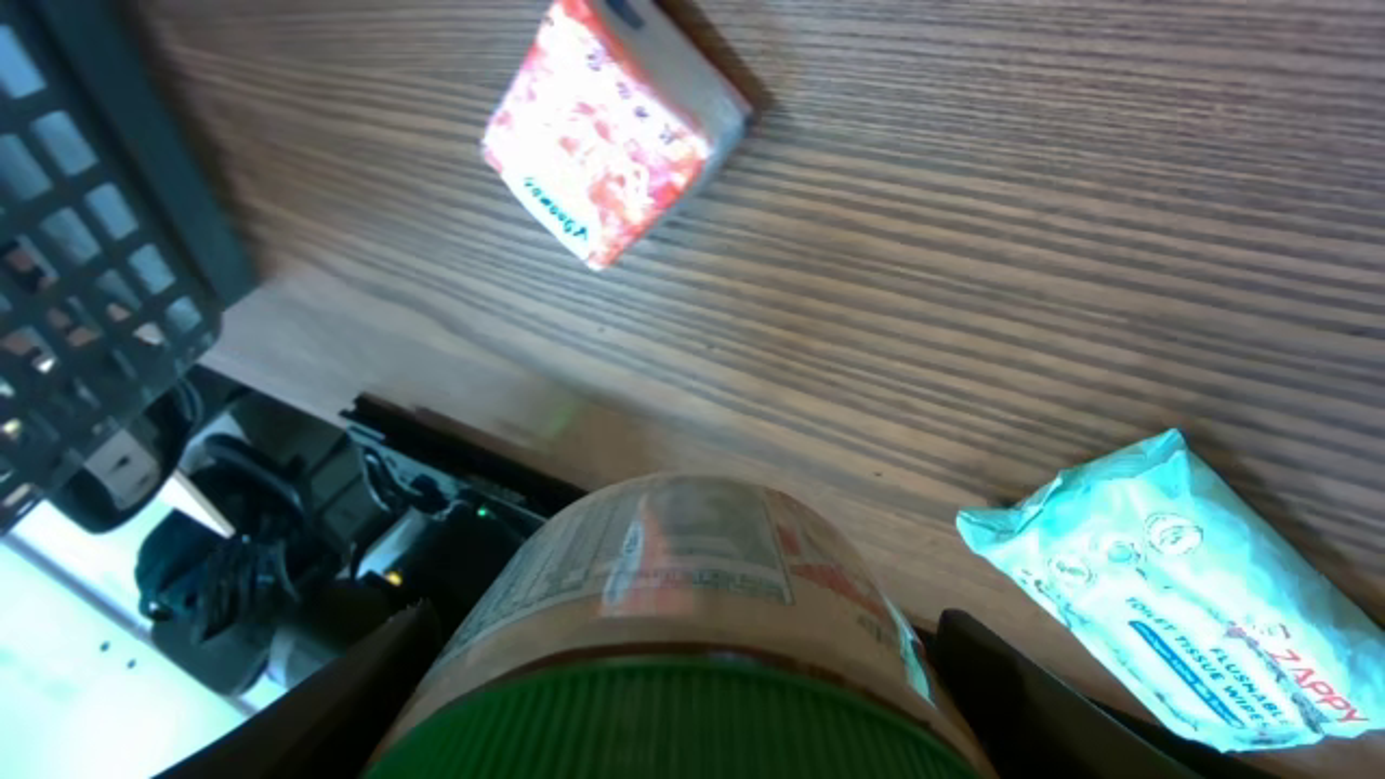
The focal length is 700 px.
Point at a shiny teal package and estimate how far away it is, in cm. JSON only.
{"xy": [1141, 552], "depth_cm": 19.3}
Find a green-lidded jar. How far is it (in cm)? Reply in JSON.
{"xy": [684, 645], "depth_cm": 6.6}
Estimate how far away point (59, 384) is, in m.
0.342
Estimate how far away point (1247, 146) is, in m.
0.143
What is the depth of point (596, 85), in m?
0.182
